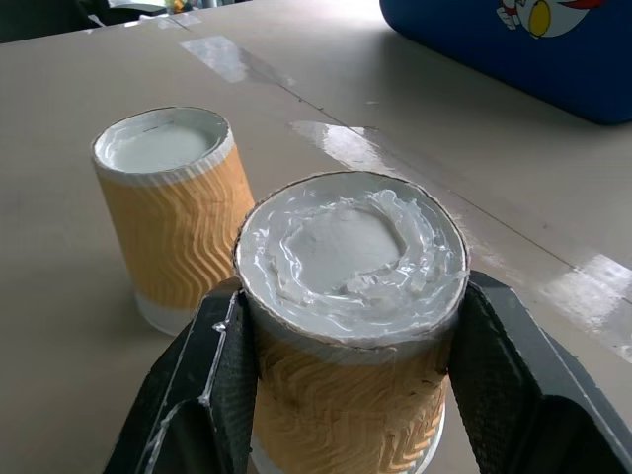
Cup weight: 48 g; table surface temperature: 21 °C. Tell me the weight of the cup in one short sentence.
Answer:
The cup weighs 48 g.
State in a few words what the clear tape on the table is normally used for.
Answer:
Sticking or holding things together
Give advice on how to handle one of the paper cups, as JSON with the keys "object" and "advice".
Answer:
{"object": "paper cup", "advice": "Grip it gently around the sides so that it doesn't get crushed."}
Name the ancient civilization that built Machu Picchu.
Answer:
The Inca
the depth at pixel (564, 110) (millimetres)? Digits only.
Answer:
323
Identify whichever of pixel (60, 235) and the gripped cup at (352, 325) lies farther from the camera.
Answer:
pixel (60, 235)
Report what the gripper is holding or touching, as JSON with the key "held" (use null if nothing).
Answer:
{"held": "upside-down paper cup with a tan, wavy-ridged sleeve"}
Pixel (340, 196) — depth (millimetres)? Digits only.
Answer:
102
